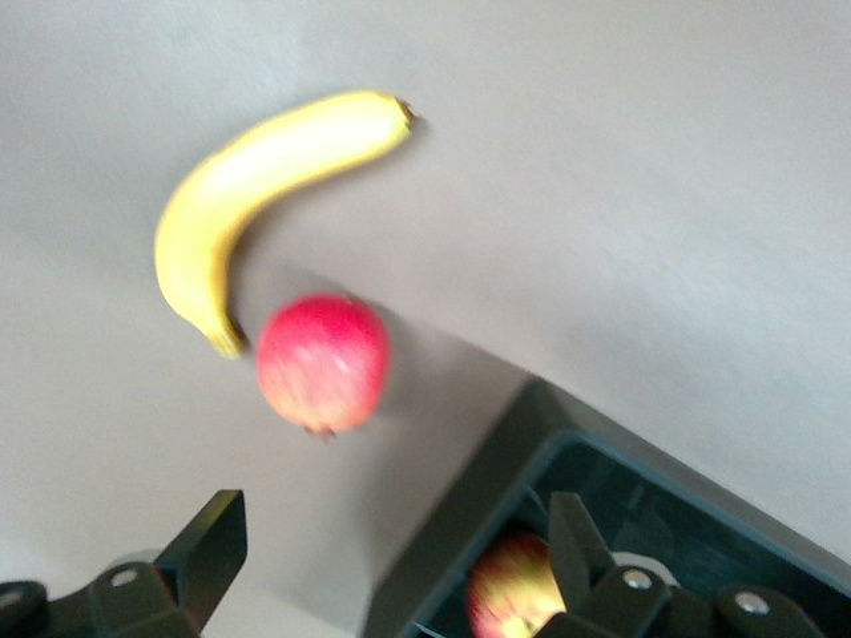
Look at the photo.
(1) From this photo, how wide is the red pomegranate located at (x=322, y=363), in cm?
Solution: 7.4 centimeters
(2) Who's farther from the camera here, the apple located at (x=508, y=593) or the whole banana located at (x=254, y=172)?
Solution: The apple
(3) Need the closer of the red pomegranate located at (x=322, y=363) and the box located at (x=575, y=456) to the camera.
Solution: The red pomegranate
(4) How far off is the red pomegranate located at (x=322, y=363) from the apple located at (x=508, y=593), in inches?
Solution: 7.5 inches
